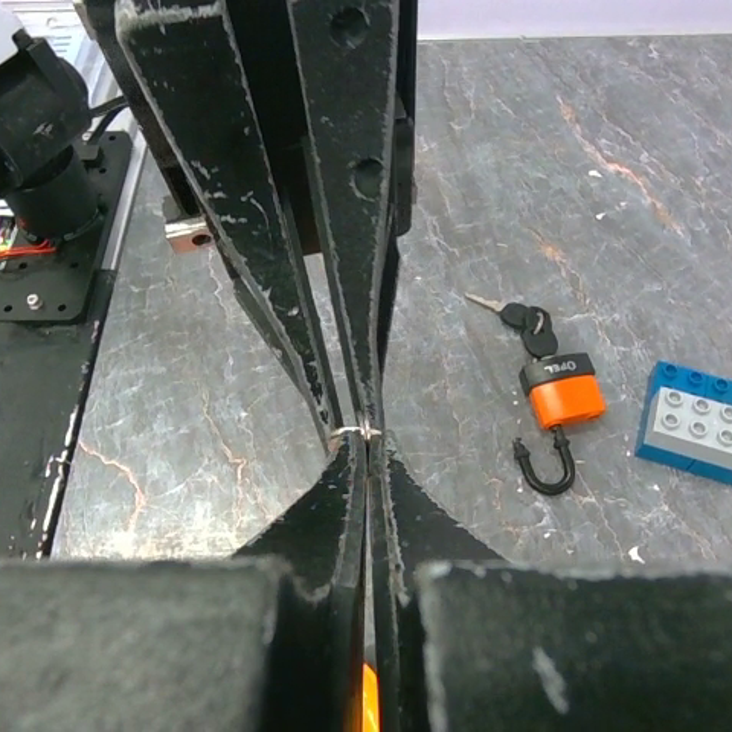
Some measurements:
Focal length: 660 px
Measured from the camera's view, what's the offset of the key at (511, 313) from the small orange padlock at (557, 380) in left/right, up/down and forward/back?
(1) 19 mm to the left; 47 mm up; 48 mm forward (2) 19 mm to the left; 47 mm down; 48 mm forward

(1)

Quick check: is the small orange padlock less than 90 mm wide?
(1) No (2) Yes

(2)

